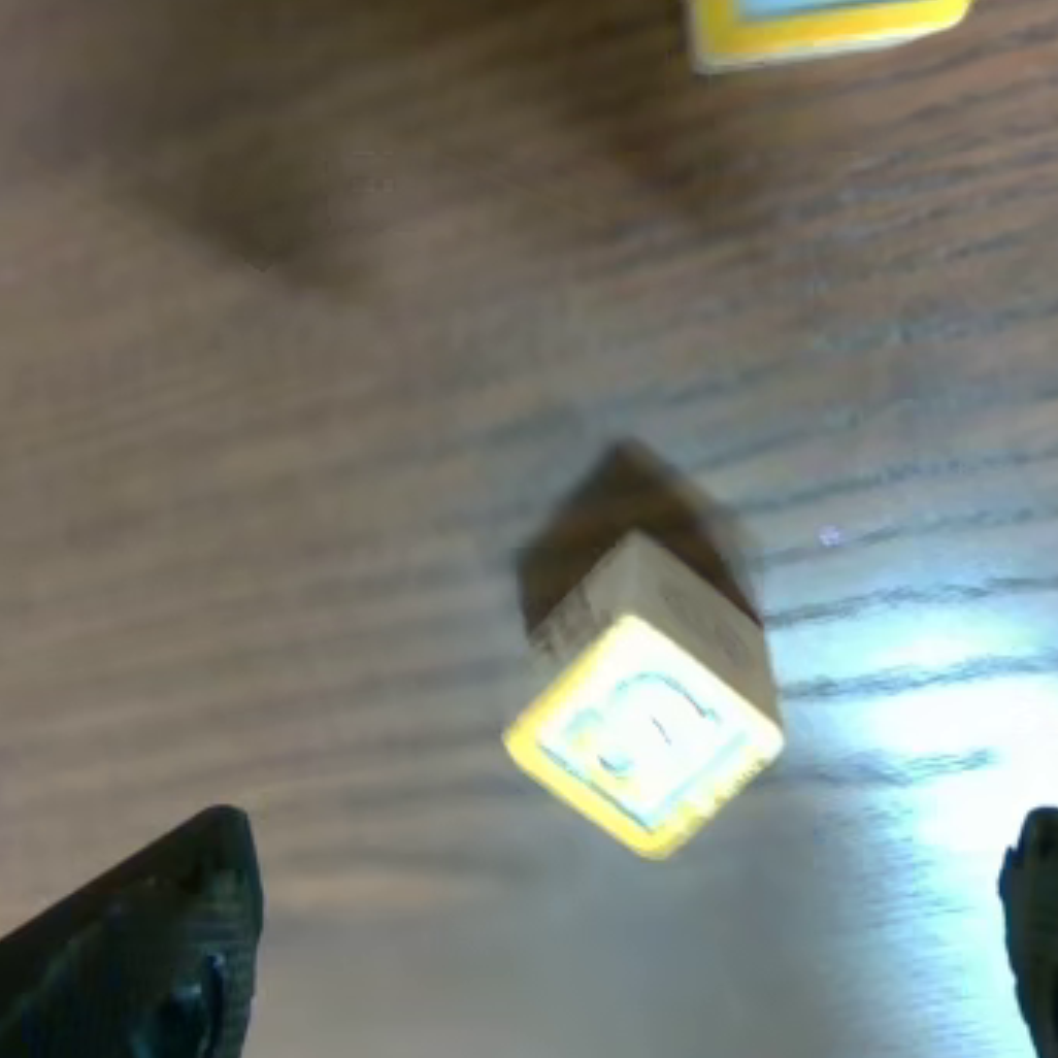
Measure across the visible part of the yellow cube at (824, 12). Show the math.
Physical span ≈ 3.0 cm
Edge pixels: (688, 12), (966, 12)
Span in pixels = 966 − 688 = 278 px
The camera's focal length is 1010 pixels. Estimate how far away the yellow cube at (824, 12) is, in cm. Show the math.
Distance from the camera = focal length × physical span / span in pixels = 1010 × 3.0 / 278 = 10.9 cm
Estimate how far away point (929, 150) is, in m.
0.142
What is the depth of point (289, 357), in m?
0.156
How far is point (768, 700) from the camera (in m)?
0.149
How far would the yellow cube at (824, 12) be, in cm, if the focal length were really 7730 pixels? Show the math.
Distance from the camera = focal length × physical span / span in pixels = 7730 × 3.0 / 278 = 83.4 cm
